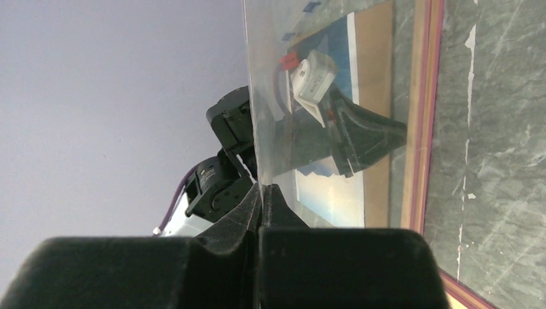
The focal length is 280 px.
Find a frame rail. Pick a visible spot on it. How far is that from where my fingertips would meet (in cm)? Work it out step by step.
Where the fingertips would meet: at (267, 188), depth ~ 14.9 cm
Frame rail: at (422, 129), depth ~ 34.5 cm
Ahead = object depth - fingertip depth = 34.5 - 14.9 = 19.6 cm
Right of the fingertips ~ 18.4 cm
Down from the fingertips ~ -4.9 cm
Straight-line distance = sqrt(ahead**2 + right**2 + down**2) = sqrt(19.6**2 + 18.4**2 + (-4.9)**2) = 27.3 cm
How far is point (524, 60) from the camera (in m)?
0.239
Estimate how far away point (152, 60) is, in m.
0.642
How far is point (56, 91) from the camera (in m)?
0.593
